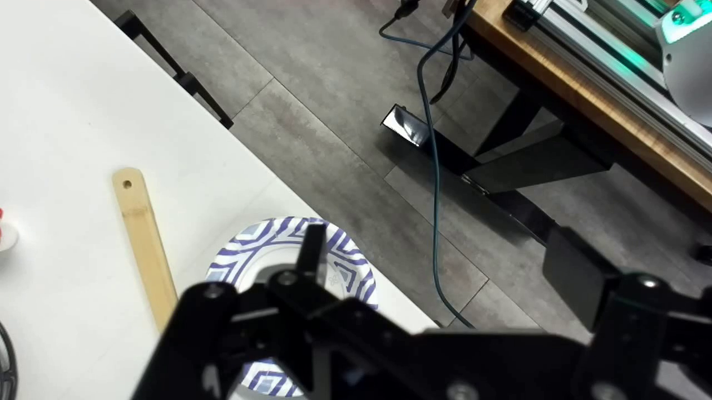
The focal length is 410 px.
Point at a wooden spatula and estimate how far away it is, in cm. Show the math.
Position in the image: (145, 247)
Edge pixels: (132, 253), (162, 244)
Size in the image = sqrt((162 - 132)^2 + (253 - 244)^2) = 31 px
Physical size: about 2.7 cm
Depth = focal length * physical size / size in the image = 410 * 2.7 / 31 = 35.7 cm
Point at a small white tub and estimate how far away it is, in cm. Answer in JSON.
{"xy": [7, 237], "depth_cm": 35.3}
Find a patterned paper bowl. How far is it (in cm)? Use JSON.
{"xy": [256, 236], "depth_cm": 34.9}
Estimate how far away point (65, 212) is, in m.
0.37
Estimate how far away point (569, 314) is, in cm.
130.2
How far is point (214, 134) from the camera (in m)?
0.39
